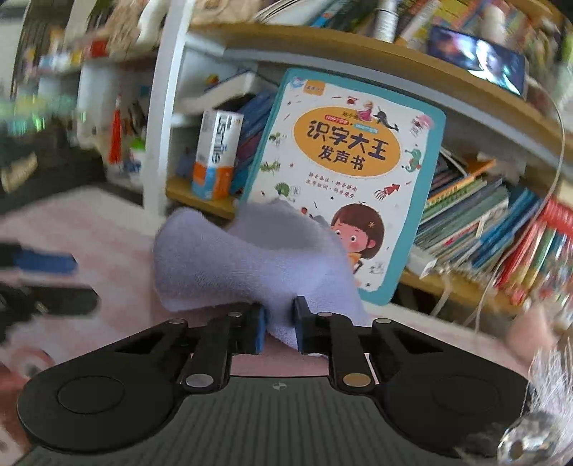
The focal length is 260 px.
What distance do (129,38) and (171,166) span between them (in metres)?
0.28

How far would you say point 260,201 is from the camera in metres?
0.37

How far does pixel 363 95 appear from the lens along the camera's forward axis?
314 millimetres

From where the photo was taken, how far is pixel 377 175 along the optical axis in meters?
0.32

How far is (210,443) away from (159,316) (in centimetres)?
23.1

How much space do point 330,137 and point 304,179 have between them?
67 mm

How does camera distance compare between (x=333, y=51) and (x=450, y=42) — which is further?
(x=333, y=51)

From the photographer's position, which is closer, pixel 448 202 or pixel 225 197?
pixel 448 202

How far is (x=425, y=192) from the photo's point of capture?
304 mm

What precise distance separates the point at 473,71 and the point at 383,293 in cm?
32.6

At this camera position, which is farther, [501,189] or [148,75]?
[148,75]

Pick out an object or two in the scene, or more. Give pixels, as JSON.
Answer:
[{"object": "lilac cloth", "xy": [244, 258]}]

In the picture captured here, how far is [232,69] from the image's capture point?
1.727 ft

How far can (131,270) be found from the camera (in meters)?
0.29

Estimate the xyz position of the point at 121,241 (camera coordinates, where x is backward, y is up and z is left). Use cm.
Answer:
(-33.5, -0.5, 22.1)

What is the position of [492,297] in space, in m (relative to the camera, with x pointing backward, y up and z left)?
(-0.299, -0.089, -0.326)

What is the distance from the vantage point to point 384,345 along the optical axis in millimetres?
72

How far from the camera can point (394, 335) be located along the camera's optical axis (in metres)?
0.08
